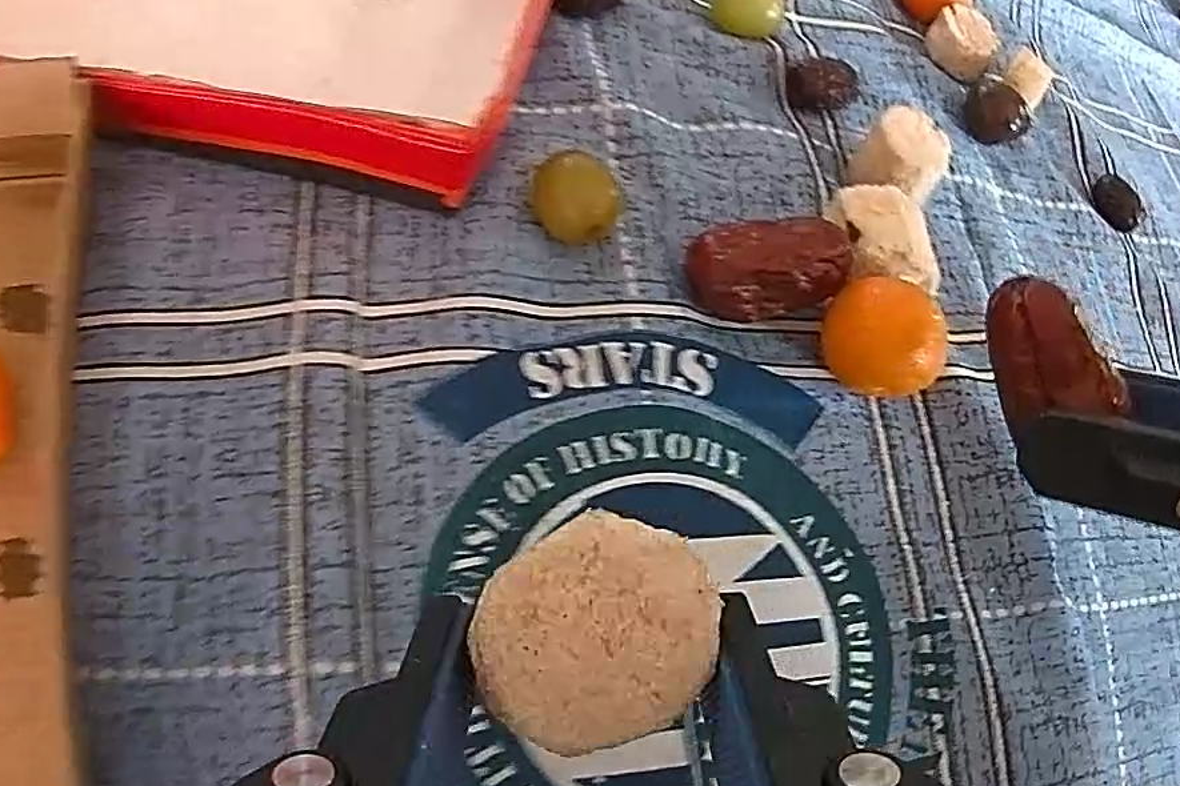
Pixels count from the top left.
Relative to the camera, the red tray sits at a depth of 7 inches.
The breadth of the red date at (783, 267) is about 1 inch.
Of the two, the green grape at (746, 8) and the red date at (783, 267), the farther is the green grape.
